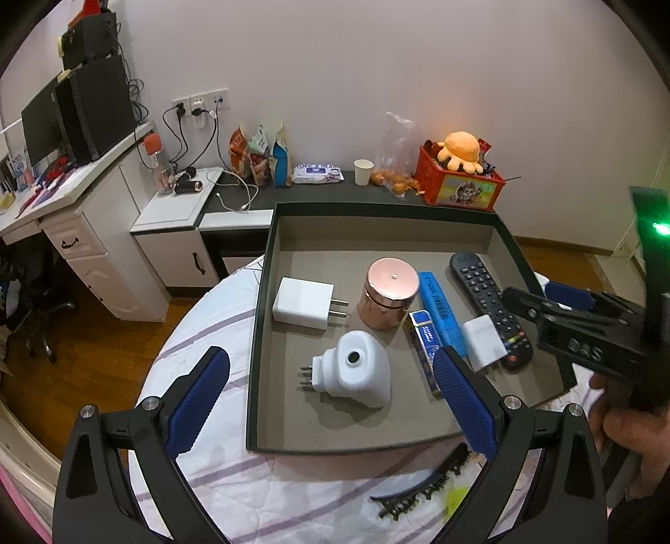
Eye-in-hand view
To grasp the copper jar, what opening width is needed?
42 mm
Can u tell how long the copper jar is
67 mm
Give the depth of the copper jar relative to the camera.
206 mm
